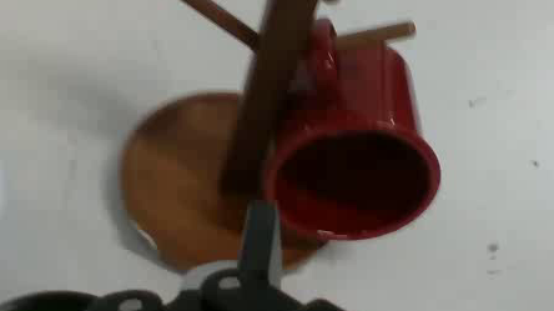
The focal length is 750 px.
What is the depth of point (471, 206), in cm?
55.7
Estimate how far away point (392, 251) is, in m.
0.51
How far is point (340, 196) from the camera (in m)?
0.47
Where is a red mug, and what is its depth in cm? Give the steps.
Pixel: (351, 172)
Endpoints: (329, 239), (395, 52)
Apparent span = √((395 - 329)² + (239 - 52)²) = 198 px
Real span ≈ 11.7 cm
Depth = focal length · real span / apparent span = 750 · 11.7 / 198 = 44.3 cm
